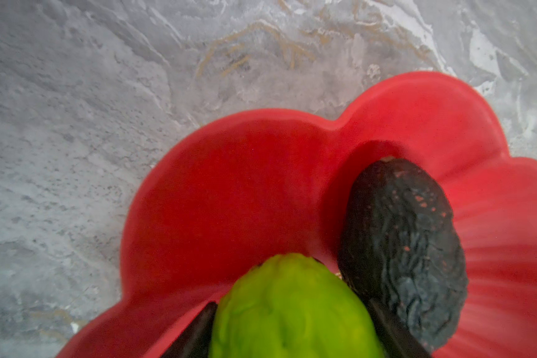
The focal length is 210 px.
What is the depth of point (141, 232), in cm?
6.5
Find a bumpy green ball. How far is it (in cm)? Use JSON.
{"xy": [291, 316], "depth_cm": 7.0}
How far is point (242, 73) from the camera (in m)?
0.113
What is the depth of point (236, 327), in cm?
7.1
